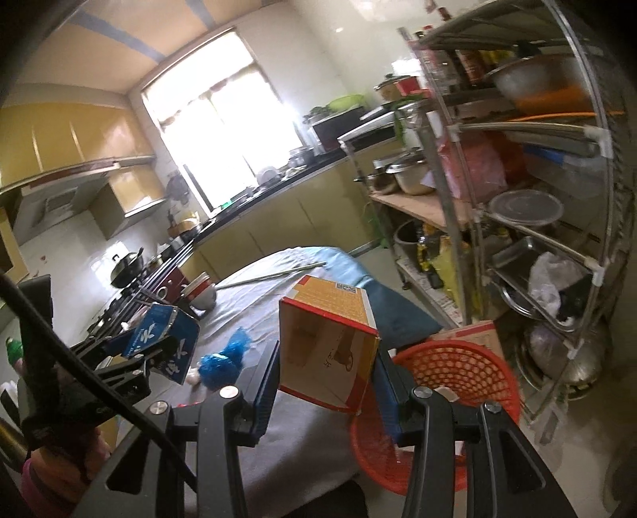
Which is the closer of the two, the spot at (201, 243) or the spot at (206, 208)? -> the spot at (201, 243)
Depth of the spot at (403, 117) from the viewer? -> about 0.41 m
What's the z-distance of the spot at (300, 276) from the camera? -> about 0.65 m
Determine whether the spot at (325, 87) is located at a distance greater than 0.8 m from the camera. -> yes
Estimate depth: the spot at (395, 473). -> about 0.25 m
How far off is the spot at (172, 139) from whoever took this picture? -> about 1.76 m
